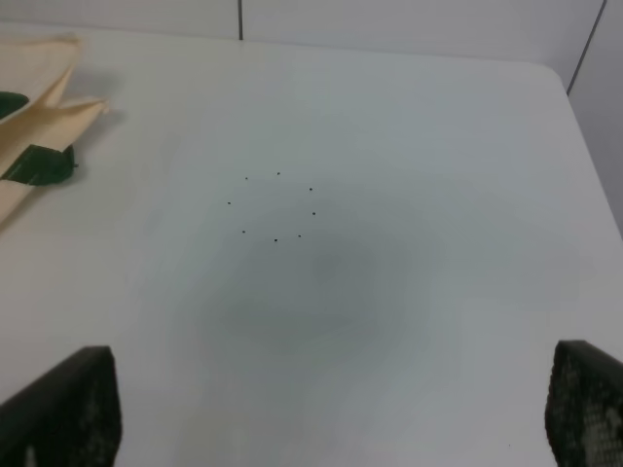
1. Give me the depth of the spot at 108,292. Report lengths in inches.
Depth: 18.0 in.
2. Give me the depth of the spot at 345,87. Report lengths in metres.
About 0.651 m.
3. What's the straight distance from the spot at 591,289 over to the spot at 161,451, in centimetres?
Just about 34.4 cm.
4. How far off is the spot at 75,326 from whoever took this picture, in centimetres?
Maybe 43.7 cm.
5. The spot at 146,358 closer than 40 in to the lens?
yes
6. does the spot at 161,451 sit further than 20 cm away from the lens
yes
